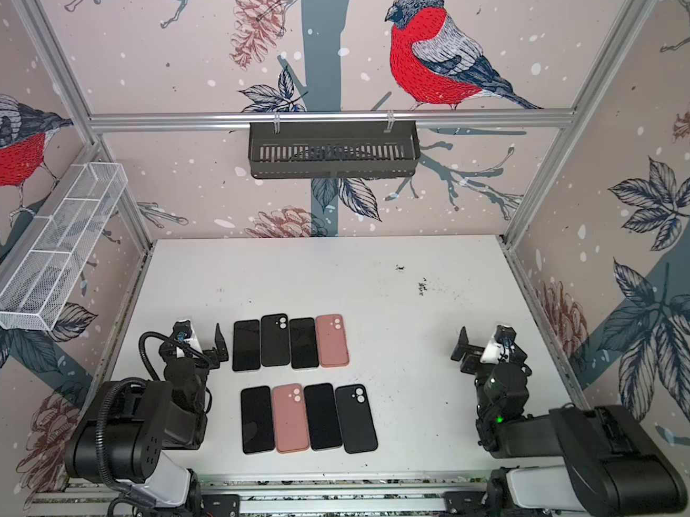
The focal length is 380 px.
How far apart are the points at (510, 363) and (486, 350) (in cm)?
8.1
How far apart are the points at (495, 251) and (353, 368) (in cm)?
64.3
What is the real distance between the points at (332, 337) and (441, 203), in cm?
56.2
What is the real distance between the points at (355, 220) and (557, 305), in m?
0.62
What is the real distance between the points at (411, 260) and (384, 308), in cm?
20.3
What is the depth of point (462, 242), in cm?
125.0
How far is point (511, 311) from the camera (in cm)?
107.7
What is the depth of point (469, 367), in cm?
82.5
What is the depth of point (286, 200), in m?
1.19
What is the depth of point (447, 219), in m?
1.25
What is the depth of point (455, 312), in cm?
108.5
